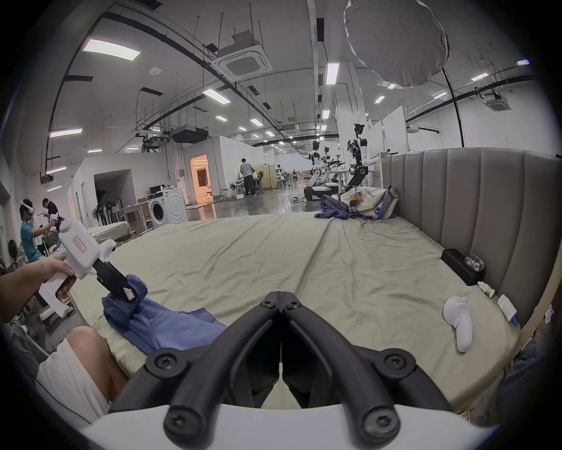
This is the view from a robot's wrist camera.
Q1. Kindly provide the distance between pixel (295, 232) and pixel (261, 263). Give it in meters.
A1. About 0.29m apart.

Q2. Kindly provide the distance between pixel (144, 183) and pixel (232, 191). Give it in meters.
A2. About 4.17m apart.

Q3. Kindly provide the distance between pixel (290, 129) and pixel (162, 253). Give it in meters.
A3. About 8.29m apart.

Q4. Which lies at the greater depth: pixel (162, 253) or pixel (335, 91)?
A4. Pixel (335, 91) is more distant.

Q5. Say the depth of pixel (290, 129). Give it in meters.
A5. About 7.33m from the camera.

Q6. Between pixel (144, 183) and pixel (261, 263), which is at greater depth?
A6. Farther: pixel (144, 183)

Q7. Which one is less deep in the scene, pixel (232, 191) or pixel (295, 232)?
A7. It's pixel (295, 232).

